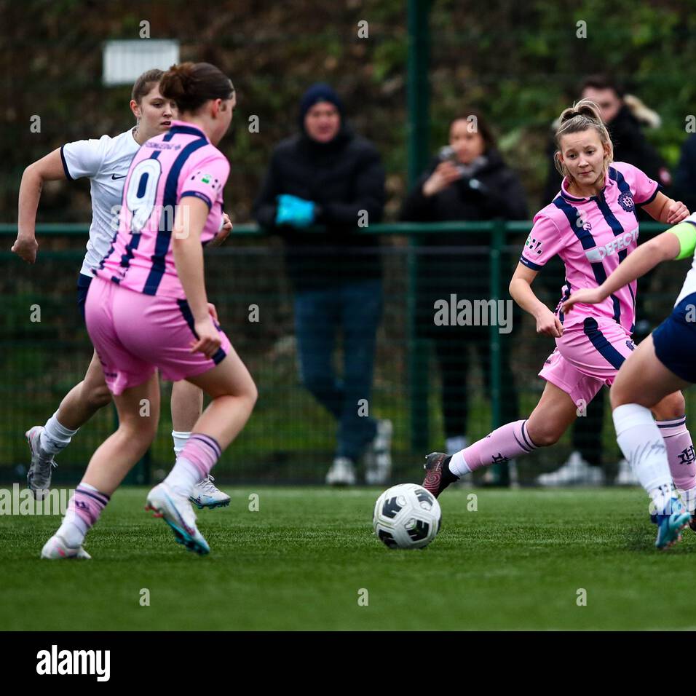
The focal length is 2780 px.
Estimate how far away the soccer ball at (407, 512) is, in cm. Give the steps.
Edges: (373, 516), (441, 516)
True span ≈ 27.8 cm
Span in the image = 441 − 373 = 68 px
Depth = focal length × true span / span in the image = 2780 × 27.8 / 68 = 1136.5 cm
